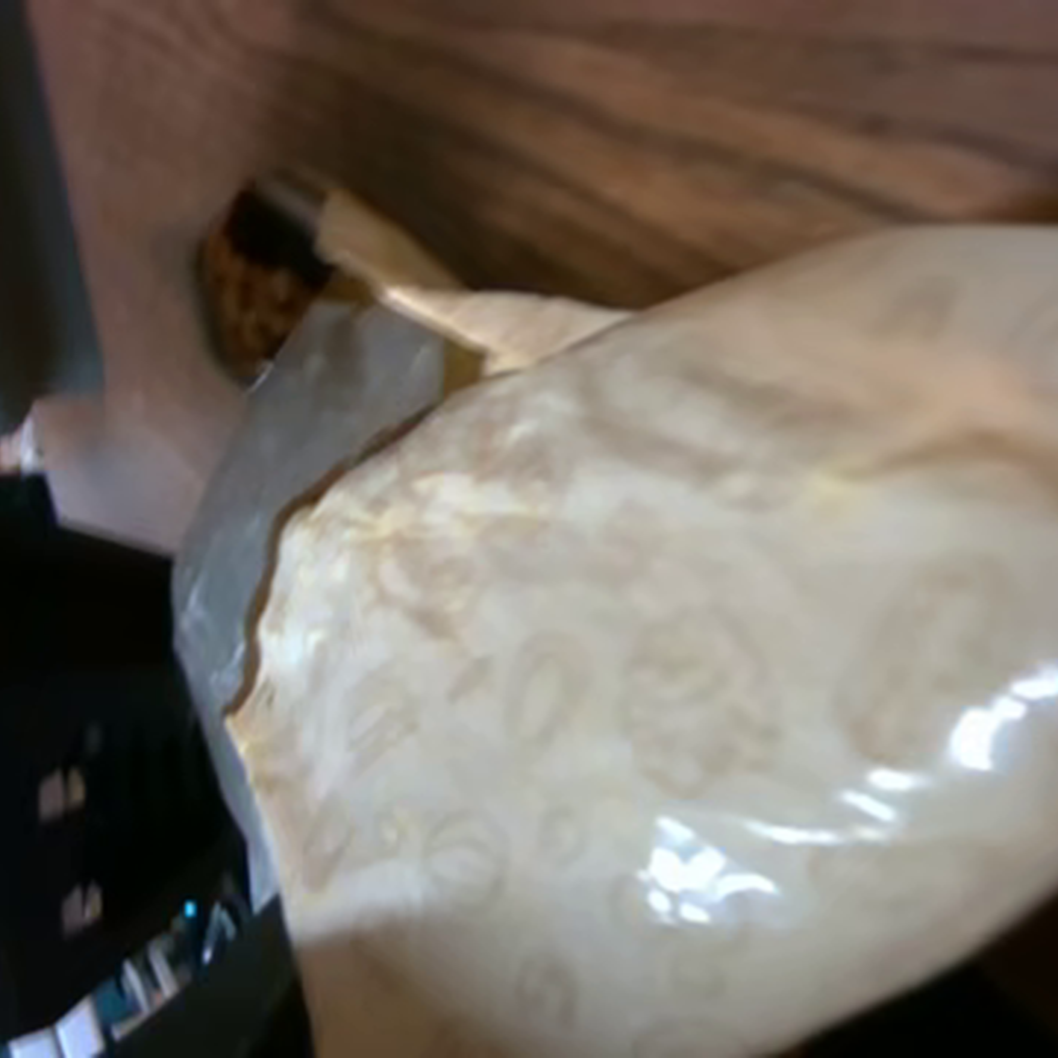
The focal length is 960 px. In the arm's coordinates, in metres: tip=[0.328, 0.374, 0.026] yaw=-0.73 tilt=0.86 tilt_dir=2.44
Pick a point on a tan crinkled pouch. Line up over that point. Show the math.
Tan crinkled pouch: at (786, 618)
Spot straight below the gripper: (838, 734)
Offset right in the image ≈ 0.012 m, after correcting for the viewing angle (in raw pixels, the point is left of the landing spot)
Offset up in the image ≈ 0.032 m
Image right, in the arm's axes = (cos(yaw), sin(yaw)) = (cos(-0.73), sin(-0.73)) = (0.745, -0.667)
Image up, in the arm's axes = (-sin(yaw), cos(yaw)) = (0.667, 0.745)
Move = offset right · image right + offset up · image up = 0.012 · (0.745, -0.667) + 0.032 · (0.667, 0.745) = (0.030, 0.016) m
Target = tip + move = (0.328, 0.374) + (0.030, 0.016) = (0.358, 0.390) m
Distance to move = √(0.030² + 0.016²) = 0.034 m
Lined up before moving (within 0.02 m)? 0.034 ≥ 0.02, so no
